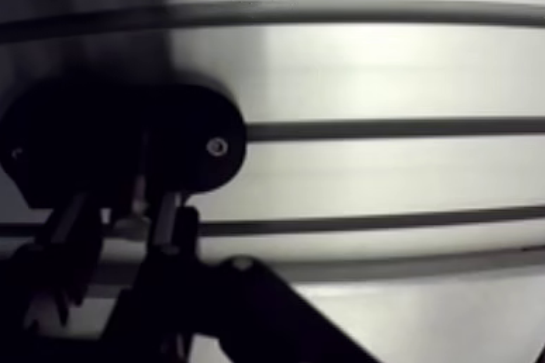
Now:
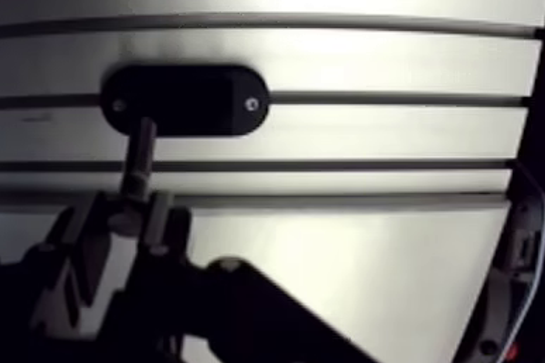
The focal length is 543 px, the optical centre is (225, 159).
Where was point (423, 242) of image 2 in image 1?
[467, 316]
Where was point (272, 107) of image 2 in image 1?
[251, 148]
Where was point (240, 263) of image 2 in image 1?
moved
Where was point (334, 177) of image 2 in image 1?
[345, 239]
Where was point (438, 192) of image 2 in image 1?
[491, 249]
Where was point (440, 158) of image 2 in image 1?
[497, 206]
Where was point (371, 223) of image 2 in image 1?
[397, 298]
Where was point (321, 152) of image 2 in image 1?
[326, 208]
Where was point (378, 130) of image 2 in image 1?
[410, 173]
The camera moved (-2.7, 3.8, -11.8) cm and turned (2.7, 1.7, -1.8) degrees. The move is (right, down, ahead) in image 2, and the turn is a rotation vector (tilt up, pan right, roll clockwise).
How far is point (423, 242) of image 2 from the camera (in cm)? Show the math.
In image 1: (467, 316)
Lens distortion: too large to triangulate
Depth by eye ≈ 37.7 cm
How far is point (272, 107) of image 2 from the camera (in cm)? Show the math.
In image 1: (251, 148)
Lens distortion: small
Corrected for the turn = (251, 148) rotated by (-2.7, -1.7, 1.8) degrees = (235, 174)
Shift in y = 174 − 107 = 67 px
Pixels from centre = 174 − 159 = 15 px
Depth = (focal length × move down − pixels from centre × move ahead) ÷ shift = (543 × 3.8 − 15 × (-11.8)) ÷ 67 = (2063.4 − (-177)) ÷ 67 = 2240.4 ÷ 67 = 33.4 cm
